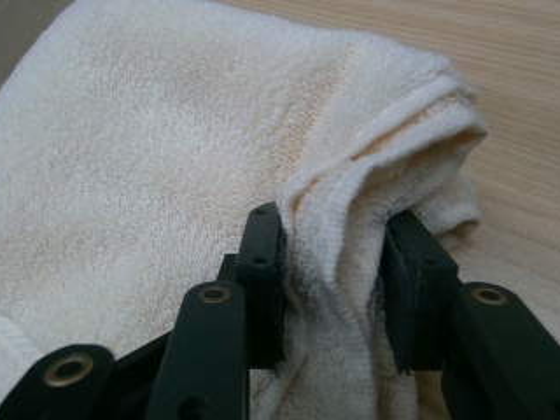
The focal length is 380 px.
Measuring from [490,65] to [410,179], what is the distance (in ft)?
0.28

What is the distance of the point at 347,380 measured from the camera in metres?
0.08

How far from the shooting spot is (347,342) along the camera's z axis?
0.08m

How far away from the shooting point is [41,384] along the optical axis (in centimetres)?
5.4

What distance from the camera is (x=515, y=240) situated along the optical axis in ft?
0.35

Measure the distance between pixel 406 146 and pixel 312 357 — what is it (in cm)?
5.0

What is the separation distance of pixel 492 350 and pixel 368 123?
0.05 metres

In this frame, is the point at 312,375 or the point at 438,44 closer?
the point at 312,375

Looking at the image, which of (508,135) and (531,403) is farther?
(508,135)

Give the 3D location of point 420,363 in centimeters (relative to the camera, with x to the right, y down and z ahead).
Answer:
(2.8, 3.0, 7.3)

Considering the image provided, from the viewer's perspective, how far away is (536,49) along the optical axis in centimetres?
13.2

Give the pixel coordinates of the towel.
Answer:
(144, 149)

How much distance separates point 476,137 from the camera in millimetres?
80

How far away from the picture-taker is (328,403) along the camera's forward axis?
0.08 metres

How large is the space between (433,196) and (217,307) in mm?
57

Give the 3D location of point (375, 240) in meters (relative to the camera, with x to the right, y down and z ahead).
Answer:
(0.021, 0.007, 0.083)

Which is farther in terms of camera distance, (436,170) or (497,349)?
(436,170)

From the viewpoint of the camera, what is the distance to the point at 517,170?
0.382ft
